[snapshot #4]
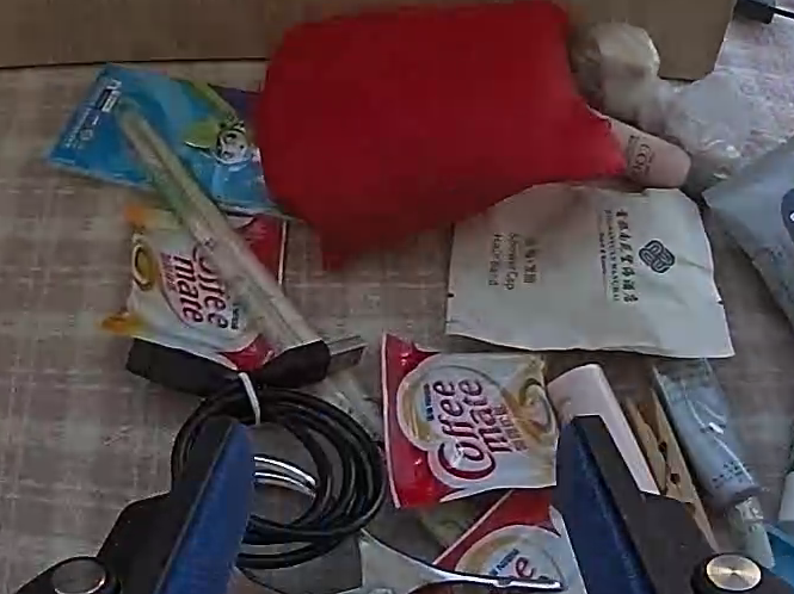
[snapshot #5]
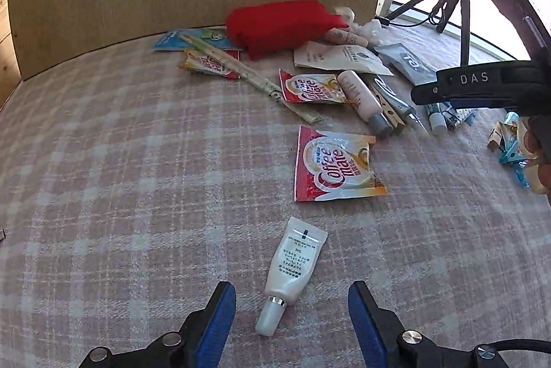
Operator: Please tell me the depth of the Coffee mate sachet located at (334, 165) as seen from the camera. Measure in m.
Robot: 0.178
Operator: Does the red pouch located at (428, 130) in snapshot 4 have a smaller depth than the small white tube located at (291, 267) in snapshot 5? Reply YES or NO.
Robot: NO
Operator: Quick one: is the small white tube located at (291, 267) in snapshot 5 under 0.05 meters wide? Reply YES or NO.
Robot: YES
